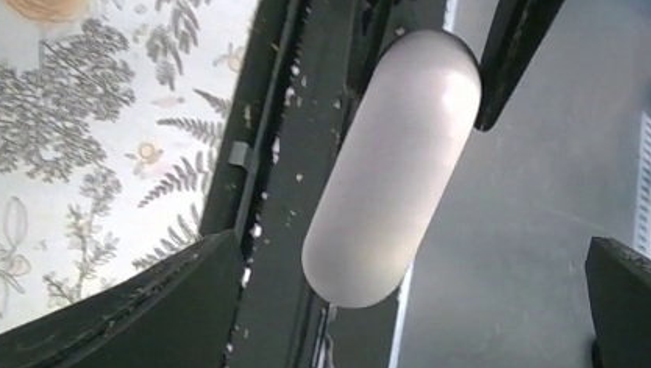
Operator: The surface at [503, 148]: more than 1 m from the lens or not?
Robot: no
Operator: hey which is further back, the surface at [66, 64] or the surface at [242, 91]
Robot: the surface at [242, 91]
Operator: For the surface at [141, 139] and the surface at [381, 88], whose distance to the camera is larger?
Robot: the surface at [141, 139]
Operator: Find the distance between the surface at [99, 89] and the camera. In metres, please. Round it.
Robot: about 0.34 m
